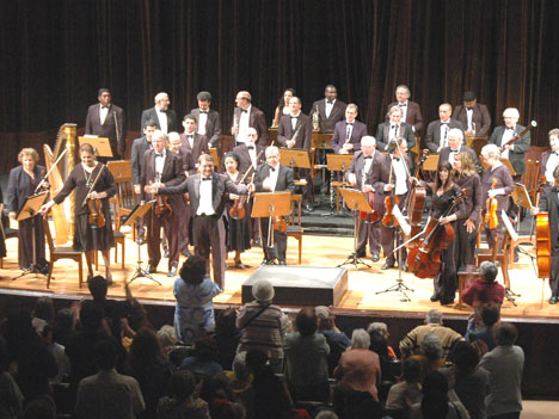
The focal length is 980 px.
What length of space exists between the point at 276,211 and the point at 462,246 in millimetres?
2177

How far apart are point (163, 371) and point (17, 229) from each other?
608 cm

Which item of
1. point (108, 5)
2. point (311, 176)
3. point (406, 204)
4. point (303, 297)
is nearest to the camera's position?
point (303, 297)

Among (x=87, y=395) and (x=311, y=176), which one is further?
(x=311, y=176)

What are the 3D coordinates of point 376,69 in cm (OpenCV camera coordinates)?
(147, -211, 1480)

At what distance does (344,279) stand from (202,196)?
5.60 ft

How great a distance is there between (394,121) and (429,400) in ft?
24.0

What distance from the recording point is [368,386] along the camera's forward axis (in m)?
5.62

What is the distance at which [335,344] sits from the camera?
21.3 feet

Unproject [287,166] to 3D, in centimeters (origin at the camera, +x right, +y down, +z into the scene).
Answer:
(10, -51, 1179)

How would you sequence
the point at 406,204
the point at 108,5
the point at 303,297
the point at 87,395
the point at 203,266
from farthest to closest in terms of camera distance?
the point at 108,5, the point at 406,204, the point at 303,297, the point at 203,266, the point at 87,395

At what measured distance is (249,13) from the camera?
1563 cm

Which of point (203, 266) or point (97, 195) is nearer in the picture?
point (203, 266)

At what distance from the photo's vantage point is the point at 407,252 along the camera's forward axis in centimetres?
1019

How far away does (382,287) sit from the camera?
10055 millimetres

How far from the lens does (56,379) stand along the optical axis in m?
6.16

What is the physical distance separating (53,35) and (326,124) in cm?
563

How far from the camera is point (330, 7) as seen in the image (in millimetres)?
15164

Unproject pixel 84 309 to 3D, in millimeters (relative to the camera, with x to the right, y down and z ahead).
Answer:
(-1280, 662, 6519)

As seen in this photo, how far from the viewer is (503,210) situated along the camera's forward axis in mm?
10118

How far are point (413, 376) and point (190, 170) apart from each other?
654cm

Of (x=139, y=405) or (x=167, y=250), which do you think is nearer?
(x=139, y=405)

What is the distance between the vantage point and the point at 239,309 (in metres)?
7.10
